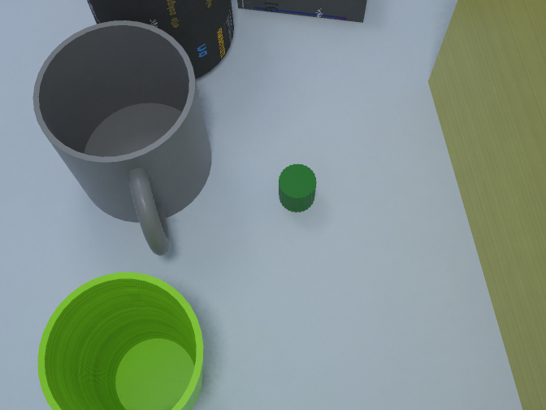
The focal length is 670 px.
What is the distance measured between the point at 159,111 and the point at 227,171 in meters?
0.06

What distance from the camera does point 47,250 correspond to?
0.40 meters

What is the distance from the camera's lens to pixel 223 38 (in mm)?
423

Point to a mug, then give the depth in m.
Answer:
[126, 113], 0.427 m

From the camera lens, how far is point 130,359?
1.214ft

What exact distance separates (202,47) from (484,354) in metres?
0.24

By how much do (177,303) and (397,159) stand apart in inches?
7.17

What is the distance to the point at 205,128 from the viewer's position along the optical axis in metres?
0.38

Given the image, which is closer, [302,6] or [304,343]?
[304,343]

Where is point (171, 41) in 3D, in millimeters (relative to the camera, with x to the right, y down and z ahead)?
(-53, -86, 350)

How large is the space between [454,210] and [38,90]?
24.4 cm

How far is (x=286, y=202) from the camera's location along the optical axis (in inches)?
15.63

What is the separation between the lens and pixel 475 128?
0.36 metres

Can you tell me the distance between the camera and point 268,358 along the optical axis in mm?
373

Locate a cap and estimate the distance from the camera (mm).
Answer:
(296, 188), 386 mm

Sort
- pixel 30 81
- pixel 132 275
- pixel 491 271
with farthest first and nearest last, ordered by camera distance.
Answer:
1. pixel 30 81
2. pixel 491 271
3. pixel 132 275

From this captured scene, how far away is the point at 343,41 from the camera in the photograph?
449mm

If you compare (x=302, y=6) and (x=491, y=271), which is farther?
(x=302, y=6)

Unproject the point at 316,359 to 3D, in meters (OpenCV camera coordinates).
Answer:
(0.024, 0.085, 0.373)

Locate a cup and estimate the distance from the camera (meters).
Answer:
(122, 347), 0.363 meters
